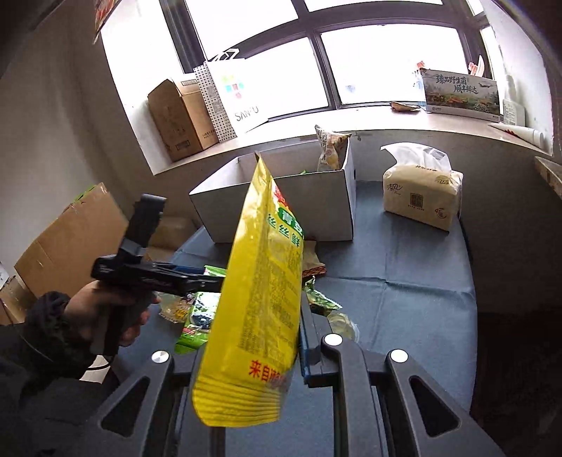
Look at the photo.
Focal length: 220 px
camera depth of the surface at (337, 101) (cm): 81.9
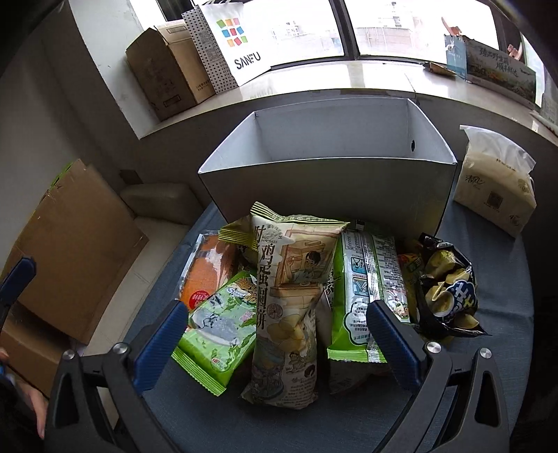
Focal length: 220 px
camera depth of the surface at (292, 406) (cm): 14.6
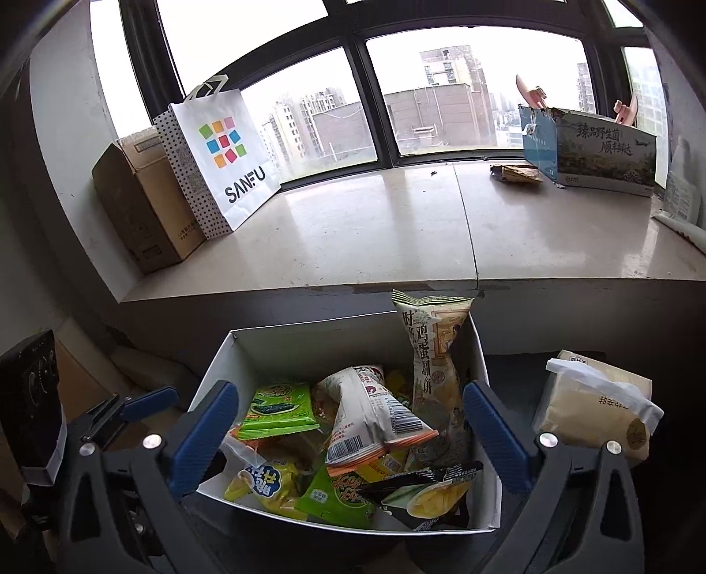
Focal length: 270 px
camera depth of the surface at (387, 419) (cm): 17.9
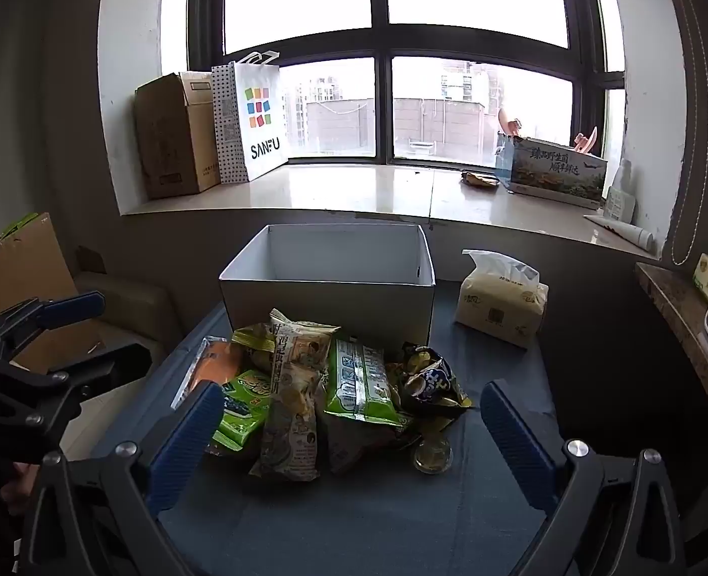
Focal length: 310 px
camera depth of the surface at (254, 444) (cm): 27.4
